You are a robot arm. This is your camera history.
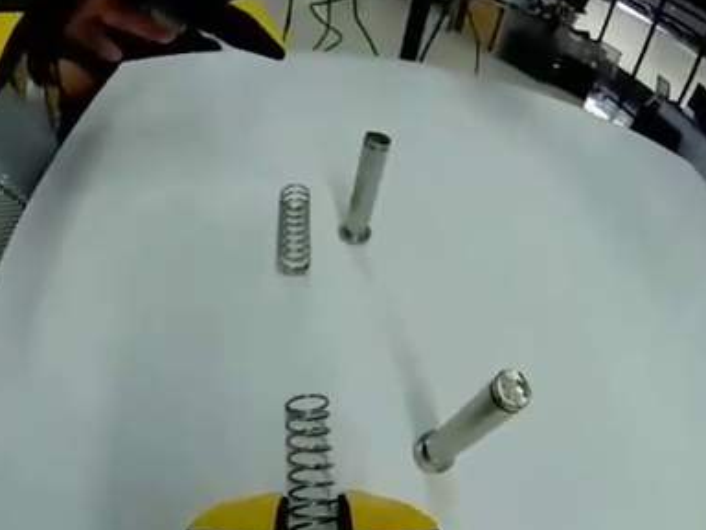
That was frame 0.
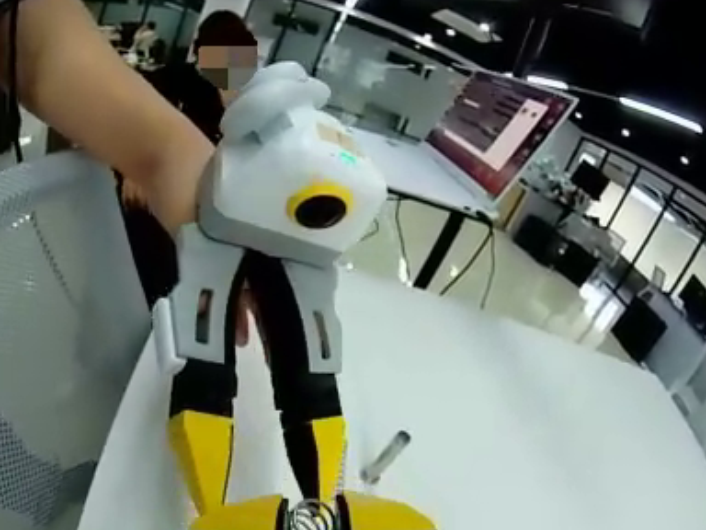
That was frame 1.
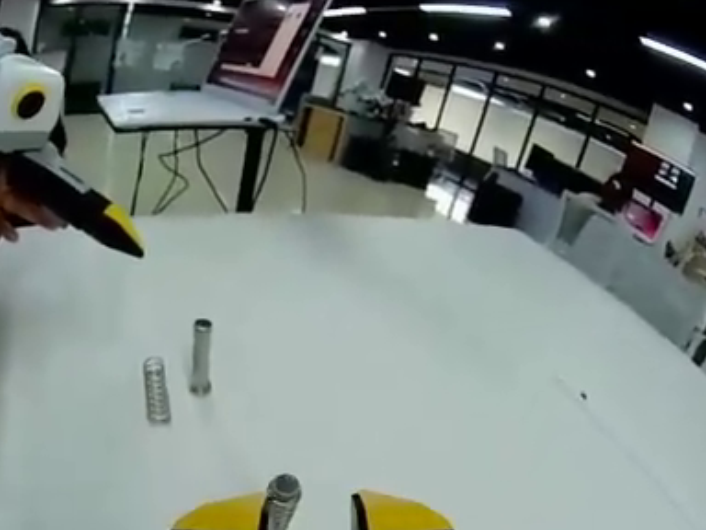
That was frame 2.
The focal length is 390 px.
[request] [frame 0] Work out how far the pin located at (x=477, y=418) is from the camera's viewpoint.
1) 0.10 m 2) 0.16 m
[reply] 1
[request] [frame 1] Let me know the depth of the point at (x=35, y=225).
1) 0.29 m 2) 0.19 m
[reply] 2
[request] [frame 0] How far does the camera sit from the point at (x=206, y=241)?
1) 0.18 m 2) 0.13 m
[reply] 1
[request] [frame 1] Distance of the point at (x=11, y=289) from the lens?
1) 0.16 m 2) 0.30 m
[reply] 1
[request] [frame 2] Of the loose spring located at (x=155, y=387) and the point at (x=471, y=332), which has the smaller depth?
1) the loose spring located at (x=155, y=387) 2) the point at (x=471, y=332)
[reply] 1
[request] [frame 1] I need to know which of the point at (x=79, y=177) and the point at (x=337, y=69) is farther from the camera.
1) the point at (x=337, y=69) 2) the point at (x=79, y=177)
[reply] 1
